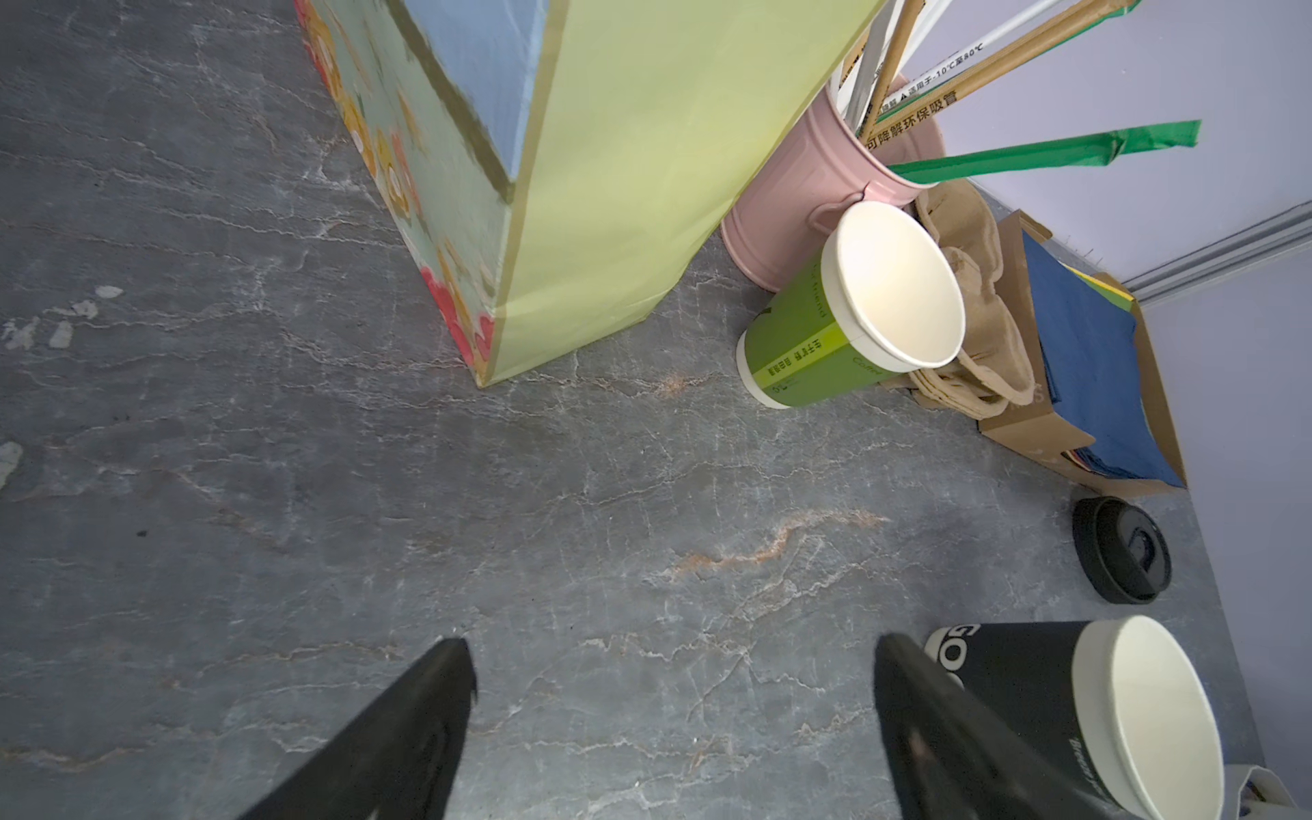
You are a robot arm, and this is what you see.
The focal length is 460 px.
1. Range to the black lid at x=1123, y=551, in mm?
398 millimetres
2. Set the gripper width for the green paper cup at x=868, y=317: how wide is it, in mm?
72 millimetres
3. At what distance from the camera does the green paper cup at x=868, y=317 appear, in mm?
217 millimetres
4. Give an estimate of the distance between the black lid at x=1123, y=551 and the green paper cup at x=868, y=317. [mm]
385 millimetres
